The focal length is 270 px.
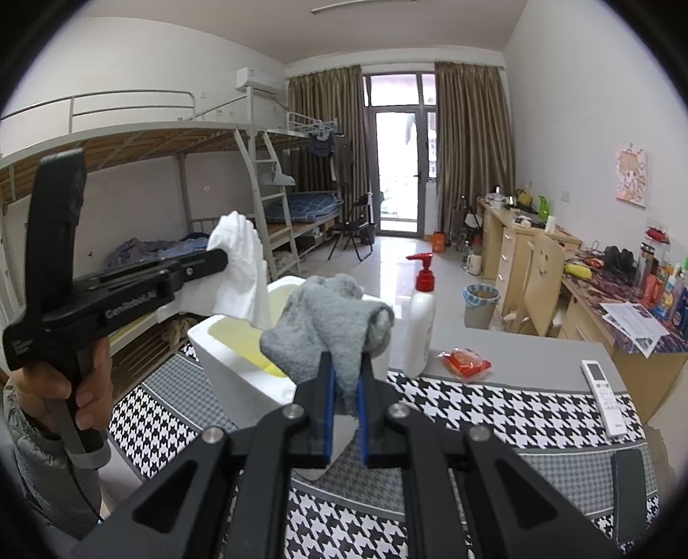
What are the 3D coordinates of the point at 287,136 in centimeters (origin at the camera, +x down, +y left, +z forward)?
(-160.3, 58.6, 231.0)

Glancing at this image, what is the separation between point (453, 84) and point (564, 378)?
388.6cm

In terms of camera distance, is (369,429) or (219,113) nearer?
(369,429)

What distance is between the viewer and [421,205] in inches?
143.90

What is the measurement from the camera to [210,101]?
2142 mm

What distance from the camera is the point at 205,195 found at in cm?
249.2

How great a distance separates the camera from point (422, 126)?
314.1 cm

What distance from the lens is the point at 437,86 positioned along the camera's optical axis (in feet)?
8.62

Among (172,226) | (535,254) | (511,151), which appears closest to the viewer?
(535,254)

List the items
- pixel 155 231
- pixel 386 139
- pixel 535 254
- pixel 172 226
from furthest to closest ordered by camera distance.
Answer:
pixel 386 139 → pixel 172 226 → pixel 155 231 → pixel 535 254

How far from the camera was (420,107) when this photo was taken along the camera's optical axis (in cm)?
300.9

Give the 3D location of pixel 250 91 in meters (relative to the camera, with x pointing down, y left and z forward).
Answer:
(-1.600, 0.753, 1.538)

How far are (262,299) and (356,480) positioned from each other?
0.765 ft

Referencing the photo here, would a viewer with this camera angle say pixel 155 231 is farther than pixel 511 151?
No

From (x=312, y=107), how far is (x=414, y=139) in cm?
164.3

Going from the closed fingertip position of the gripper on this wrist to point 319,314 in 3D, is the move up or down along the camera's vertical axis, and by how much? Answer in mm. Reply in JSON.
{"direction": "up", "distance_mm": 25}

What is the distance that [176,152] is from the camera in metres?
1.84

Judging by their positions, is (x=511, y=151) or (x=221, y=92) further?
(x=511, y=151)

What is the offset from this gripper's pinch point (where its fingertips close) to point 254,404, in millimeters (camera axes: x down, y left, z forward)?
(65, 83, 85)

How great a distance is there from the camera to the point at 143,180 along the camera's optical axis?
5.607 feet

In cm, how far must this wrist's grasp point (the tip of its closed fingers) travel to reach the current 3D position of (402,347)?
37.0

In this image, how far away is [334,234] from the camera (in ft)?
12.09

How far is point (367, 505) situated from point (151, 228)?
262.9 cm

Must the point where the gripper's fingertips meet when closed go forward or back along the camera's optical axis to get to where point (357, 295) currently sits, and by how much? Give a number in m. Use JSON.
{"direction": "forward", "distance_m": 0.032}

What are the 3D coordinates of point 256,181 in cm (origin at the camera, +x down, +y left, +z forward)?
(-80.5, 64.3, 171.5)

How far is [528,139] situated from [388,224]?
2.49 metres

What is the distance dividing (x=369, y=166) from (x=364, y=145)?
333 mm
